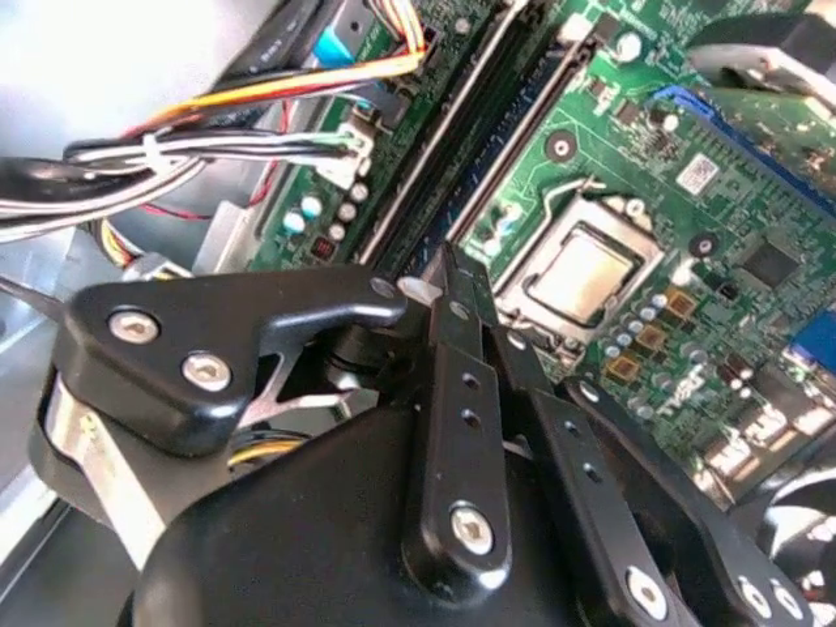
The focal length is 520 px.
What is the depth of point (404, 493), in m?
0.07
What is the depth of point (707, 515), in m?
0.10
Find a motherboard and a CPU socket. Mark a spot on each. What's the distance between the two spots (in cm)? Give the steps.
Motherboard: at (643, 205), depth: about 19.9 cm
CPU socket: at (567, 284), depth: about 21.3 cm
Difference across the image: about 3.9 cm
Depth difference = 21.3 - 19.9 = 1.4 cm
Straight-line distance = sqrt(difference across the image^2 + depth difference^2) = sqrt(3.9^2 + 1.4^2) = 4.1 cm
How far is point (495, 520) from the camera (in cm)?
6.8
